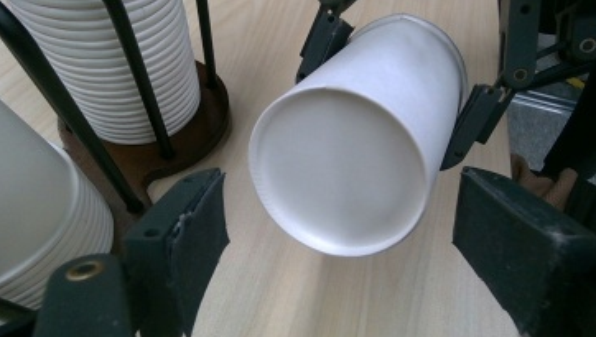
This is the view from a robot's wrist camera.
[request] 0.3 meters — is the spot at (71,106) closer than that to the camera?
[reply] yes
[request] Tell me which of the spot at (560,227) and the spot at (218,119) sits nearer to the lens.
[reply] spot at (560,227)
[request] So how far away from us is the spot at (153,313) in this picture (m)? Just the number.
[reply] 0.070
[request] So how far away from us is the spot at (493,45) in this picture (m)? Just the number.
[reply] 0.330
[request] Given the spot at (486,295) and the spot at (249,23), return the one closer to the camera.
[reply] spot at (486,295)
